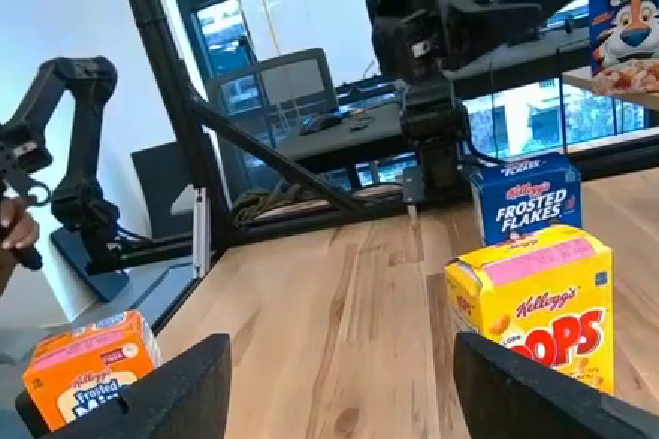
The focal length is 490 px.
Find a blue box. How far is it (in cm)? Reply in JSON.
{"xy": [526, 191], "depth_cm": 37.4}
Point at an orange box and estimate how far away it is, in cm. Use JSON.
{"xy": [88, 360], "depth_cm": 29.5}
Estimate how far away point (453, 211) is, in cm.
69.2
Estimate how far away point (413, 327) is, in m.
0.446
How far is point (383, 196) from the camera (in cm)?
77.1
